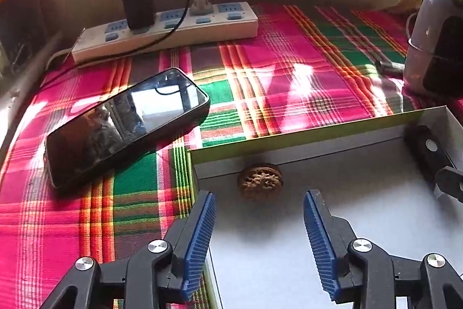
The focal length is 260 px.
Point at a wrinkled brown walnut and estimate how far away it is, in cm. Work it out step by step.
Position in the image: (259, 182)
Edges: (239, 188), (281, 176)
Size in the image = √((281 - 239)² + (188 - 176)²) = 44 px
Real size ≈ 2.8 cm
Distance from the camera = focal length · real size / size in the image = 260 · 2.8 / 44 = 16.5 cm
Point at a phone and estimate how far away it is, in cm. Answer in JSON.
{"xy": [160, 109], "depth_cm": 21.5}
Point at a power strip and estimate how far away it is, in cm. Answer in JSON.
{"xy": [231, 21], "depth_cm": 30.5}
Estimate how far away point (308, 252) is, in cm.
15.1
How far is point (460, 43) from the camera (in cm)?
20.3
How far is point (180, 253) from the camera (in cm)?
7.5
